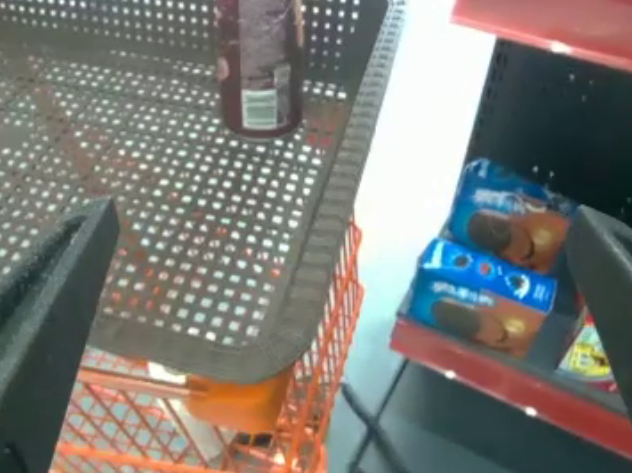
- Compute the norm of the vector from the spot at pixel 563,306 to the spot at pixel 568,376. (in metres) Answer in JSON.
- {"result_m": 0.082}
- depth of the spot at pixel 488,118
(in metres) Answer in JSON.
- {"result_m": 0.789}
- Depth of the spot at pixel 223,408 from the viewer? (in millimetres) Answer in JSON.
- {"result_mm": 315}
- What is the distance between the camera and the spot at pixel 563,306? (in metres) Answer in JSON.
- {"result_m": 0.612}
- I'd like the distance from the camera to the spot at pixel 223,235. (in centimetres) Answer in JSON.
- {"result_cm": 37.7}
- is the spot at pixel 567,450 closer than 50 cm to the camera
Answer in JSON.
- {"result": false}
